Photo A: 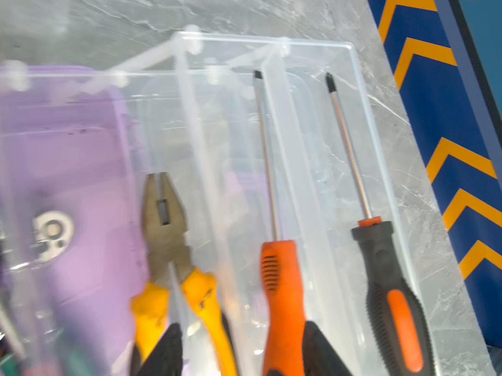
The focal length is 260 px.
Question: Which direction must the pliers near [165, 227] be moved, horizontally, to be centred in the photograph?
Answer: right

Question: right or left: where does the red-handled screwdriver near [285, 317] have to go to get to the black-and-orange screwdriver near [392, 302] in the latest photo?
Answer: right

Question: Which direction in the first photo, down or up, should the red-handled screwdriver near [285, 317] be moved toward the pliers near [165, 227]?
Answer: up

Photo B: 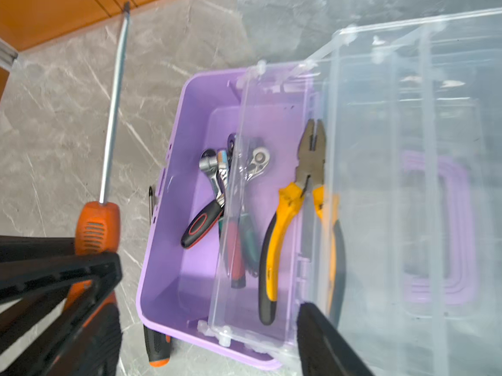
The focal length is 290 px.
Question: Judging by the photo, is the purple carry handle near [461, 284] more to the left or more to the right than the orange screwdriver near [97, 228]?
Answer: right

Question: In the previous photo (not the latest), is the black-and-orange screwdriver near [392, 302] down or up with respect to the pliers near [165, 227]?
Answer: down

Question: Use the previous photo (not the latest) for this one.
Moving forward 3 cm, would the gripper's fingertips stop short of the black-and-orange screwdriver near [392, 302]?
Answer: yes

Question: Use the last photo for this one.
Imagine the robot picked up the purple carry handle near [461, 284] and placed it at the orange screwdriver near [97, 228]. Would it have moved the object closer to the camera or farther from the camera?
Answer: closer

